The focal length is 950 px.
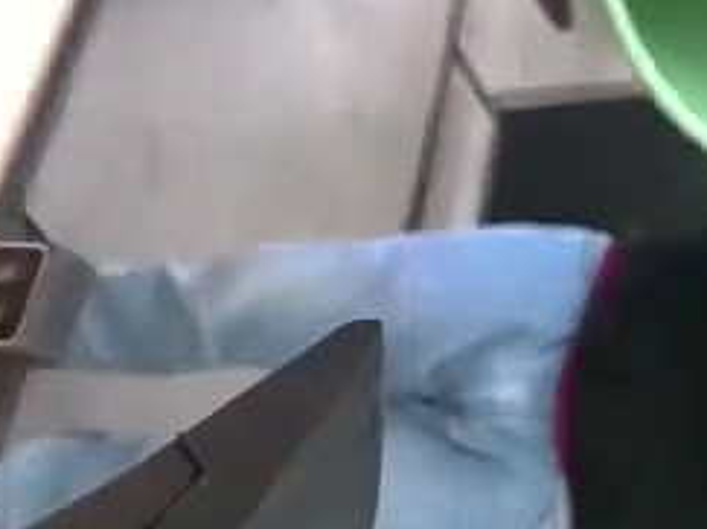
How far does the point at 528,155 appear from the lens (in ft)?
9.07

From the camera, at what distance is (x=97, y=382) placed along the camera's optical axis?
4.861 ft

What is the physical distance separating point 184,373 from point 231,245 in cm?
60.5

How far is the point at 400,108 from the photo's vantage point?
8.060 ft

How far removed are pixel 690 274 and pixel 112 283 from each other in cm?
84.0

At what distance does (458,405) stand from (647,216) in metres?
1.68

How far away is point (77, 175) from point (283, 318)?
0.59m

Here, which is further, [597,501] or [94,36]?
[597,501]

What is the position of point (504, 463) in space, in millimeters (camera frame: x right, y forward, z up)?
(150, 921, -194)

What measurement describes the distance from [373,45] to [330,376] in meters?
2.33

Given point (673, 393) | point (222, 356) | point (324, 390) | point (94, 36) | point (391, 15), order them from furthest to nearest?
point (391, 15), point (222, 356), point (673, 393), point (94, 36), point (324, 390)

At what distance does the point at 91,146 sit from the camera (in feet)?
5.29

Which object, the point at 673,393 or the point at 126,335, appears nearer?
the point at 673,393

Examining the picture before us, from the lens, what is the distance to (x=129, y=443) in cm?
124.2

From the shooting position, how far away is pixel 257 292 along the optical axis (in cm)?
119.2

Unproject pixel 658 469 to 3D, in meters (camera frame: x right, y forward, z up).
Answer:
(0.262, 0.788, -0.176)

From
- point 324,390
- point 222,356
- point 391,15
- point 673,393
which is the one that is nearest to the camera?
point 324,390

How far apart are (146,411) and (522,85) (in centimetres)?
204.1

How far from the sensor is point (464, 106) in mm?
2767

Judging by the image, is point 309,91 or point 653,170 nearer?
point 309,91

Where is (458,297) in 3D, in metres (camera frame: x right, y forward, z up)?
(0.119, 1.049, -0.036)

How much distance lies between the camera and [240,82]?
76.01 inches

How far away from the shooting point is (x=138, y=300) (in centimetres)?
133.4
